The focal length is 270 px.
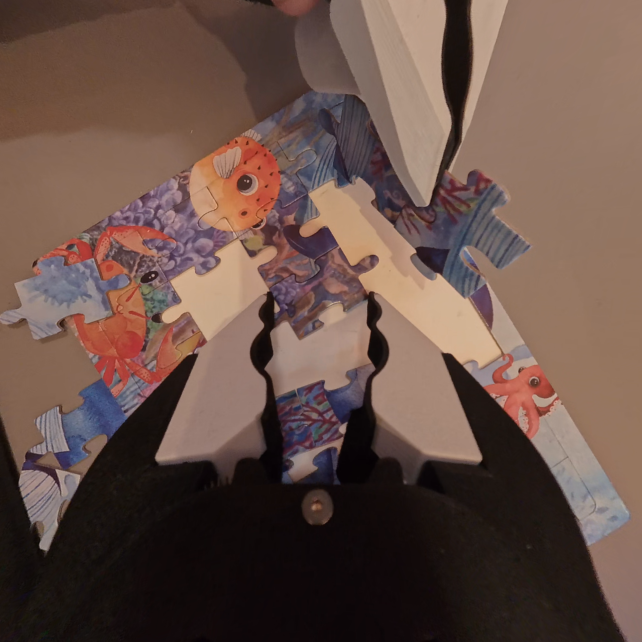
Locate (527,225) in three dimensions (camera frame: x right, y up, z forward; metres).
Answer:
(0.117, 0.054, 0.153)

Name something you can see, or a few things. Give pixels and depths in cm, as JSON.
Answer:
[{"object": "sea-life jigsaw puzzle", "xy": [236, 187], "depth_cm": 15.4}]

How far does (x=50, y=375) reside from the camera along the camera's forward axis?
0.155 metres

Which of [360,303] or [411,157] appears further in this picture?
[360,303]

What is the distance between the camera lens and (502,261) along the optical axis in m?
0.095

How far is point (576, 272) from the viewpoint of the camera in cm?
15.3

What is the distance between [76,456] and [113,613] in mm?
166

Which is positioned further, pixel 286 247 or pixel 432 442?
pixel 286 247

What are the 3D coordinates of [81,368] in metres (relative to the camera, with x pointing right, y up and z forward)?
(-0.138, -0.027, 0.155)

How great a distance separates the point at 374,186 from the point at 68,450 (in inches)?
8.64

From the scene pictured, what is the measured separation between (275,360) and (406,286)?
0.086 m

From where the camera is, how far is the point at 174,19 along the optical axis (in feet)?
0.501

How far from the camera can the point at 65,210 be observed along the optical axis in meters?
0.154

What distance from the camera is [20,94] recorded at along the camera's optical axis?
0.154 m

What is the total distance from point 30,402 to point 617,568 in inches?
13.77

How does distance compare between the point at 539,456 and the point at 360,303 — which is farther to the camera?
the point at 360,303

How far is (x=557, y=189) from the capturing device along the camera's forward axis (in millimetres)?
153

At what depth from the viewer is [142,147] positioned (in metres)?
0.154
